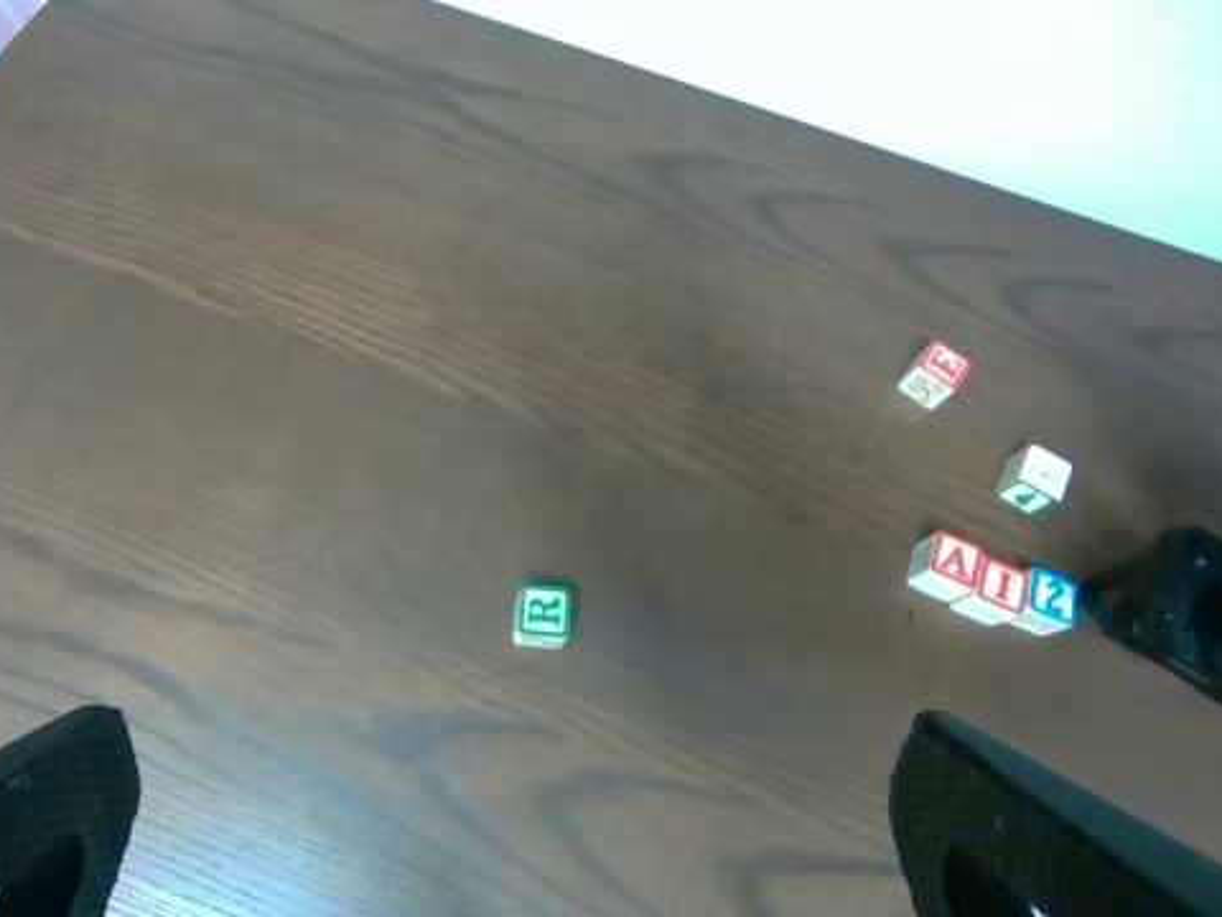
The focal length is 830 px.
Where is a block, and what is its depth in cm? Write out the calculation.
Position in the image: (543, 610)
Endpoints: (540, 648), (547, 585)
Size in pixels = sqrt((547 - 540)^2 + (648 - 585)^2) = 63 px
Actual size: about 3.6 cm
Distance from the camera = focal length * actual size / size in pixels = 830 * 3.6 / 63 = 47.4 cm
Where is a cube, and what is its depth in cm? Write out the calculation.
Position in the image: (1037, 472)
Endpoints: (1021, 507), (1048, 452)
Size in pixels = sqrt((1048 - 1021)^2 + (507 - 452)^2) = 61 px
Actual size: about 3.9 cm
Distance from the camera = focal length * actual size / size in pixels = 830 * 3.9 / 61 = 53.1 cm
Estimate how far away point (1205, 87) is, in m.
0.58
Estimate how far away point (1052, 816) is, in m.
0.07
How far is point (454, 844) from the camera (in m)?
0.45
